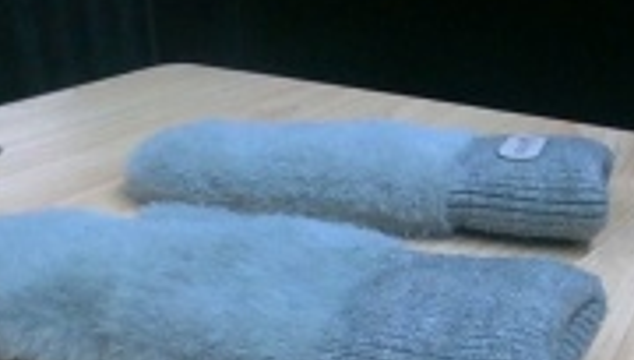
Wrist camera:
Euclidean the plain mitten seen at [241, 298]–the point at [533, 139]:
7 inches.
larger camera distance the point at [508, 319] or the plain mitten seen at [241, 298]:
The plain mitten seen at [241, 298].
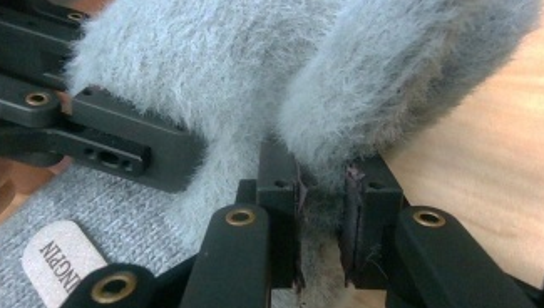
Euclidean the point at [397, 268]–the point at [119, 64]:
4 inches.
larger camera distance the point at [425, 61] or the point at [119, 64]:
The point at [119, 64].
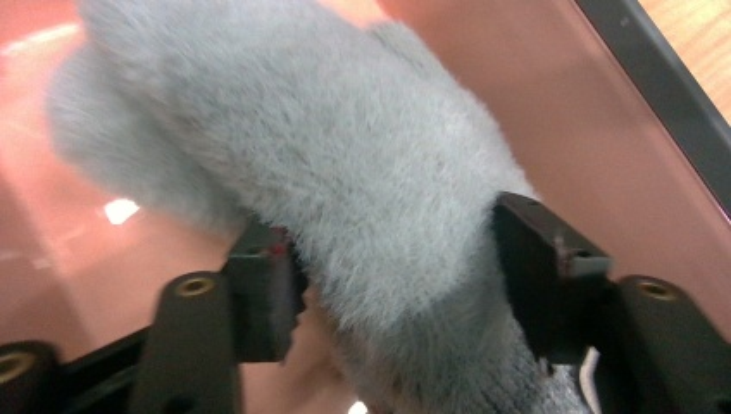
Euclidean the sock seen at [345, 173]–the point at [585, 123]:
4 inches.
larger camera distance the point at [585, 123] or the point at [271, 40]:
The point at [585, 123].
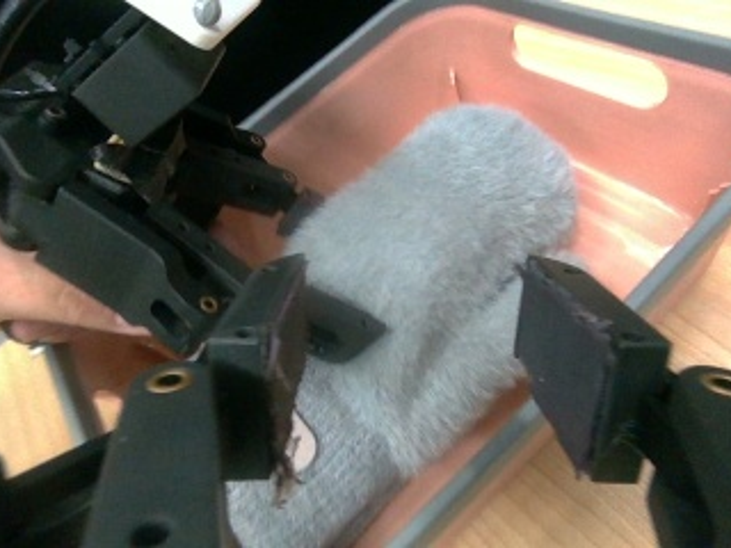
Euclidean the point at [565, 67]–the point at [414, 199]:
5 inches.
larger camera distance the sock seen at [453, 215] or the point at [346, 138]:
The point at [346, 138].
